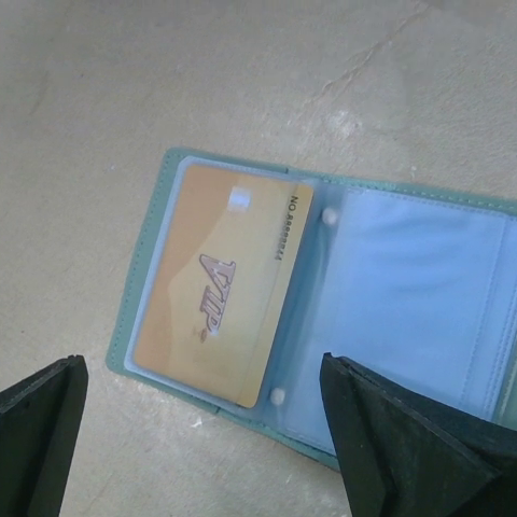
Is the claim 'the card holder near (431, 285) is not on the left side of the photo' correct?
Options: yes | no
=> yes
Suppose someone pokes the card holder near (431, 285) so it slides left in the picture; does it go away from the centre or toward the centre of the frame?
Options: toward the centre | away from the centre
=> toward the centre
